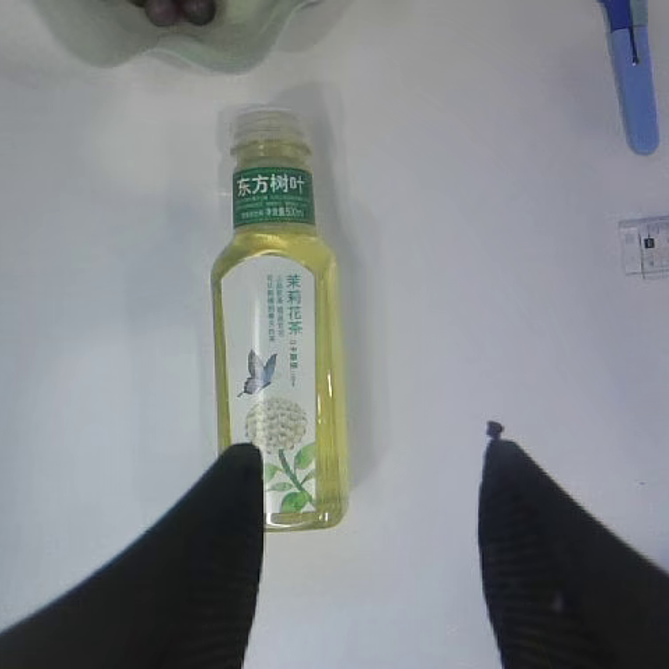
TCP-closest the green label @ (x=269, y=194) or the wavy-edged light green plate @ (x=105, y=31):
The green label.
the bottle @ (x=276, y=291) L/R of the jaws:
Left.
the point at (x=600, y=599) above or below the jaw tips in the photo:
Below.
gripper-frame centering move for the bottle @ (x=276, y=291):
Left by 4.2 cm, down by 3.3 cm.
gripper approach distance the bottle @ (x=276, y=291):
20.1 cm.
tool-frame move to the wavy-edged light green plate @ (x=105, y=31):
Left by 13.4 cm, up by 8.0 cm, forward by 27.9 cm.
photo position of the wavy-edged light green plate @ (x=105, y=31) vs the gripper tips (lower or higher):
Higher.
